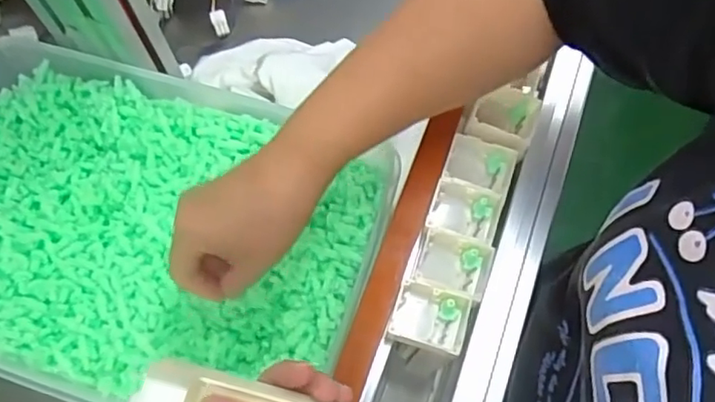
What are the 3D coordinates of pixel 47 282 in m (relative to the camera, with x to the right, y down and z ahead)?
(-0.229, 0.060, 0.437)

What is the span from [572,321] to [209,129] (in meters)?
0.315

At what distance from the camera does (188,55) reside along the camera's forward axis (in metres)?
0.599

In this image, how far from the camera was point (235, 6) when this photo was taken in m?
0.656

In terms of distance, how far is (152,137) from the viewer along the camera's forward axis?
18.99 inches

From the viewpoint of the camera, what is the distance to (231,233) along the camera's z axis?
1.096ft

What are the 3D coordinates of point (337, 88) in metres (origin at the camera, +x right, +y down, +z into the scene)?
(-0.011, -0.063, 0.331)

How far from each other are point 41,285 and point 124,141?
0.425 ft

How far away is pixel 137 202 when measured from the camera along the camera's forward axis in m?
0.476

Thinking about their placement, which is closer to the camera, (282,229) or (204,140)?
(282,229)

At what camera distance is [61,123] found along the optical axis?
0.497 metres

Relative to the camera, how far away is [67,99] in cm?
50.0

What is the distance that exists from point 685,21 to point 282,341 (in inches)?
12.53

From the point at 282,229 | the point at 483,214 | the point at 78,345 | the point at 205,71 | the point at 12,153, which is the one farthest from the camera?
the point at 205,71

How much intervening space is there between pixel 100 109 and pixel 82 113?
22mm

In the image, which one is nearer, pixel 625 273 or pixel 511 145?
pixel 625 273

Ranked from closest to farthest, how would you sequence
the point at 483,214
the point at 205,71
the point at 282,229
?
the point at 282,229 < the point at 483,214 < the point at 205,71

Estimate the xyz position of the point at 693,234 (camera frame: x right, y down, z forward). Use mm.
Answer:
(129, 13, 226)

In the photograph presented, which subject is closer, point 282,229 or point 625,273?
point 625,273

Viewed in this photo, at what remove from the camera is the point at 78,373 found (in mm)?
426

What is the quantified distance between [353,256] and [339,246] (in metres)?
0.014

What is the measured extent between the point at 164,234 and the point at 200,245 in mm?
139

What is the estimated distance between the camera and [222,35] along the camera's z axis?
62.1 cm
